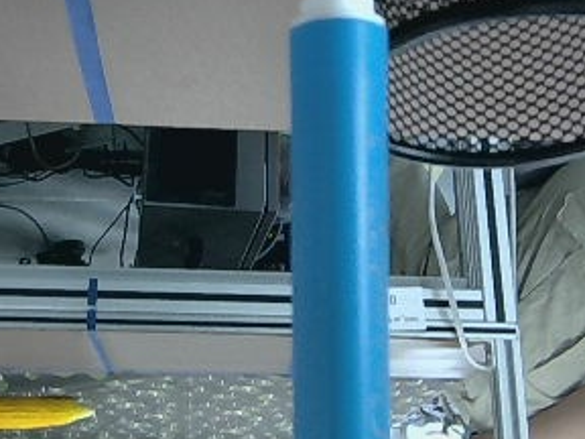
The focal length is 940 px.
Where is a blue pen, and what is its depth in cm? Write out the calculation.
Pixel: (342, 307)
Edges: (293, 331), (388, 331)
Apparent size = 388 − 293 = 95 px
Actual size ≈ 1.4 cm
Depth = focal length × actual size / apparent size = 940 × 1.4 / 95 = 13.9 cm
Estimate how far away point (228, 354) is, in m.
1.173
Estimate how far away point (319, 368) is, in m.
0.138
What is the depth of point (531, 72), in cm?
26.7
